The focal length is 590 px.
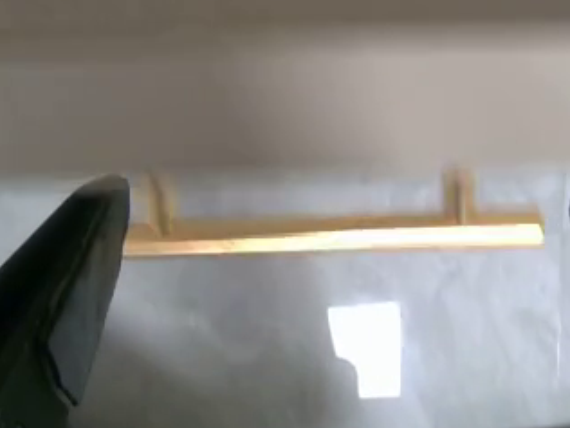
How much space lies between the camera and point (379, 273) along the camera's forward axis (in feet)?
2.099

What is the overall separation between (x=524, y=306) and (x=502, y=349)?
0.179ft

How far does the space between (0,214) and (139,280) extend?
0.566 ft

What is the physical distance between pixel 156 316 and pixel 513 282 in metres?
0.395

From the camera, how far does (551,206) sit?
649 millimetres

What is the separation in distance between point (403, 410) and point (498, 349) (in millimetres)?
128

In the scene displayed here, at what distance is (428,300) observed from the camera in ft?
2.112

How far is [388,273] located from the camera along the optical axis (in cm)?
64.0

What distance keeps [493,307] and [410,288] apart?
0.316ft

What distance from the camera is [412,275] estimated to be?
641 mm

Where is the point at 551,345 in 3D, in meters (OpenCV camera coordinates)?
(0.300, 0.149, 0.649)

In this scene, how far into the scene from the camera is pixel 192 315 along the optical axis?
2.127ft

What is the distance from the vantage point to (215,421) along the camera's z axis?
66.3 cm

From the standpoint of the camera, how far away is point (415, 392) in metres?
0.657

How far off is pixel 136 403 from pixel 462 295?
381 mm

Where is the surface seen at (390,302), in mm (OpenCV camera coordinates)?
(117, 97, 644)

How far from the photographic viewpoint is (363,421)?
26.07 inches

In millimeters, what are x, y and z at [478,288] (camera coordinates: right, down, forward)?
(215, 82, 642)
